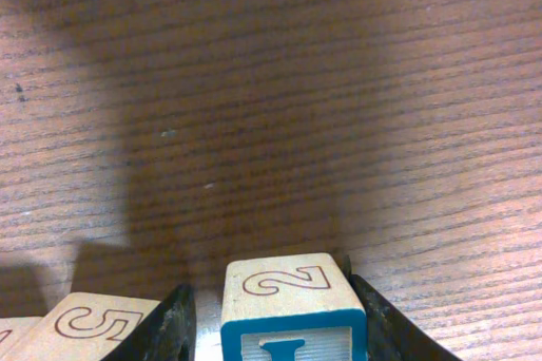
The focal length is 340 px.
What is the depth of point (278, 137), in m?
0.092
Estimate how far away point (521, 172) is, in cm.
9.7
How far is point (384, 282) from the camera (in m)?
0.101
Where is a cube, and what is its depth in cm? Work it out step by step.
Pixel: (292, 314)
Opposite edges: (223, 315), (365, 315)
Size in pixels = 365 - 223 = 142 px
Physical size ≈ 3.0 cm
Distance = focal length × physical size / size in pixels = 340 × 3.0 / 142 = 7.2 cm
